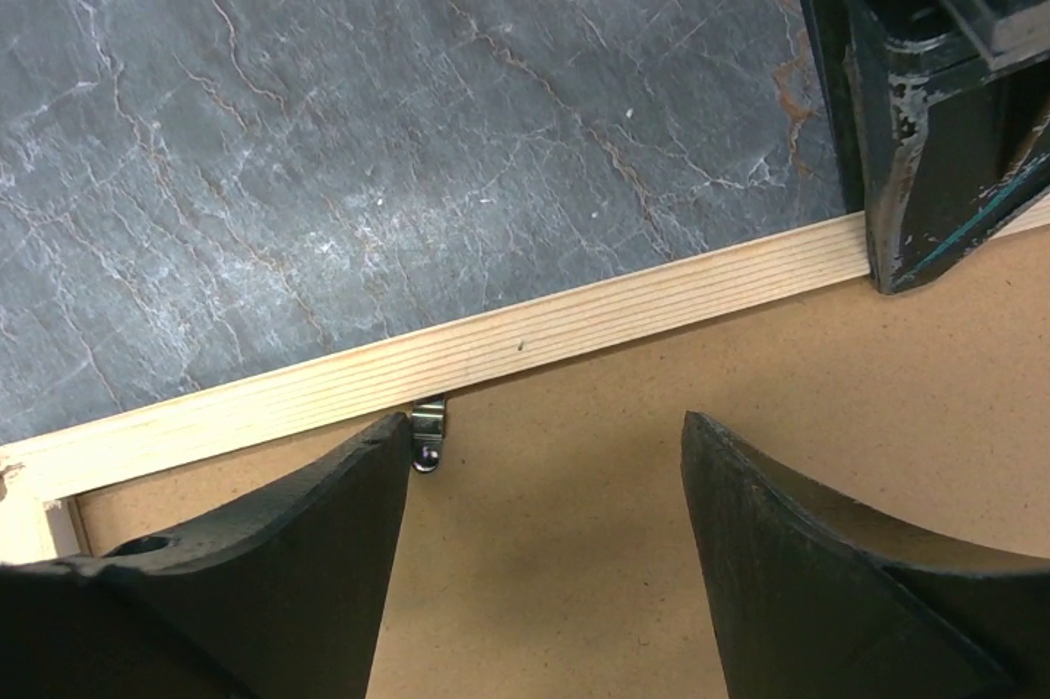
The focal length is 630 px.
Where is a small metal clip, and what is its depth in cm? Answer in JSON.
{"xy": [430, 408], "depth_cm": 15.7}
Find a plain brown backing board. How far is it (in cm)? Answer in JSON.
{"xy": [964, 398], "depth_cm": 16.3}
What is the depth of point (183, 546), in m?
0.073
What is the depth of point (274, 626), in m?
0.077
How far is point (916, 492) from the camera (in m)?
0.162
